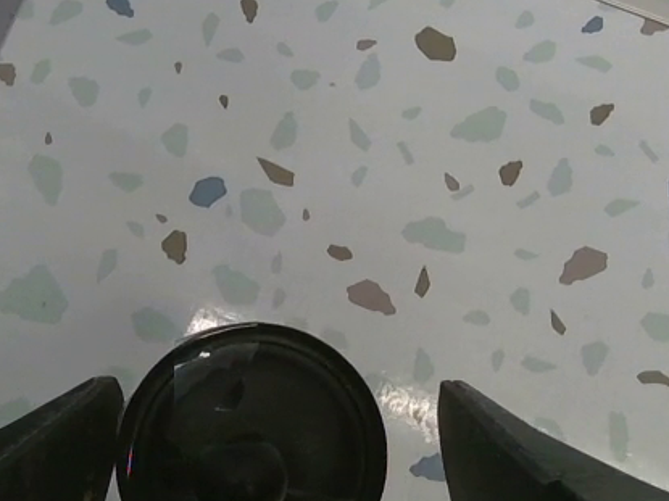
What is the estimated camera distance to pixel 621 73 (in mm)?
282

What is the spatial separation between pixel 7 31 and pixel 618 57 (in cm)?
26.7

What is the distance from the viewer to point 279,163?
0.873 feet

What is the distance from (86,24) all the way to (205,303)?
13.4 cm

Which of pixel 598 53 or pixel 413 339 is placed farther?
pixel 598 53

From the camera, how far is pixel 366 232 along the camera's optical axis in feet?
0.859

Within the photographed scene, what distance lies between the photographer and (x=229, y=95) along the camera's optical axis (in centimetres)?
27.1

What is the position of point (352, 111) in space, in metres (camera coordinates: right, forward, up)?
(0.007, 0.272, 0.059)

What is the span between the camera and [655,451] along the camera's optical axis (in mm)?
249

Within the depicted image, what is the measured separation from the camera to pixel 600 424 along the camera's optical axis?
0.250 meters

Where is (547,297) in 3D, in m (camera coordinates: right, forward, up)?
(0.087, 0.260, -0.019)

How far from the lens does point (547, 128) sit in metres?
0.275

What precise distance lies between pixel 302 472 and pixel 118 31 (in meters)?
0.219

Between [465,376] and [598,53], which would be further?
[598,53]

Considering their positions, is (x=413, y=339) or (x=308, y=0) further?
(x=308, y=0)

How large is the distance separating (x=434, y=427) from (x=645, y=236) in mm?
120

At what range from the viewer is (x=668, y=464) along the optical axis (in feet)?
0.815
